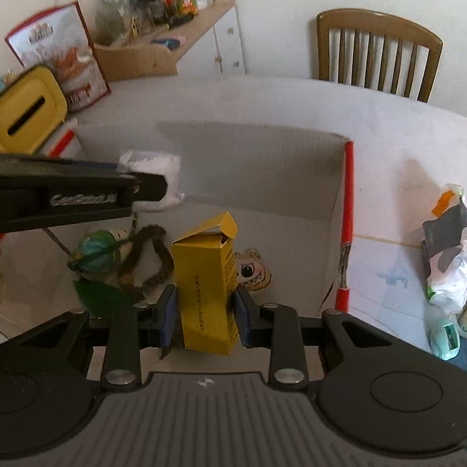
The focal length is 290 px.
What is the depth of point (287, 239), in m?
0.28
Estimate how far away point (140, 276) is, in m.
0.28
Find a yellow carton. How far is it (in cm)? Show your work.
Location: (204, 261)
Opposite edges: (176, 283), (236, 283)
Span in the image = 236 - 176 = 60 px
Actual span ≈ 2.7 cm
Distance from the camera = focal length * actual span / span in the image = 290 * 2.7 / 60 = 13.1 cm
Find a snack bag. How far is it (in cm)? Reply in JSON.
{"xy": [54, 38], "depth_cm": 41.3}
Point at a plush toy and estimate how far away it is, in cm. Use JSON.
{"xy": [251, 273], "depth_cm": 23.1}
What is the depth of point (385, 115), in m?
0.36
